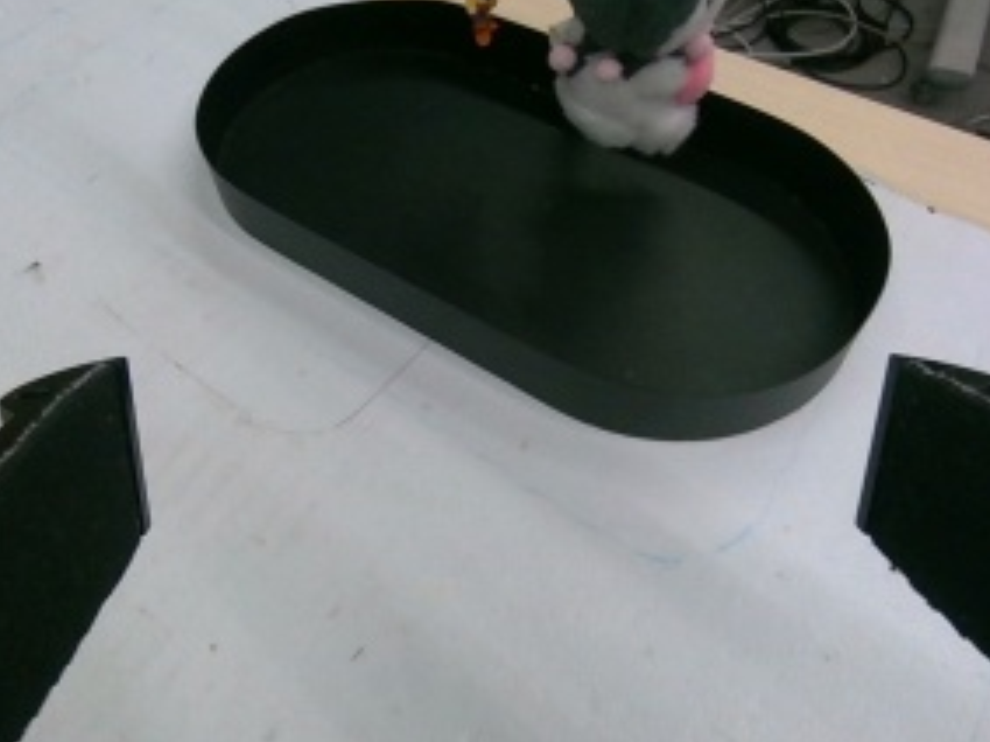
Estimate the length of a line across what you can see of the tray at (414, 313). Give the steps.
Real span ≈ 29.5 cm
Opposite edges: (207, 80), (850, 338)
Apparent span = √((850 - 207)² + (338 - 80)²) = 693 px
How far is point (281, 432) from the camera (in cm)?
27.3
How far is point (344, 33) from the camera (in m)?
0.39
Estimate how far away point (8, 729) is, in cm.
6.7
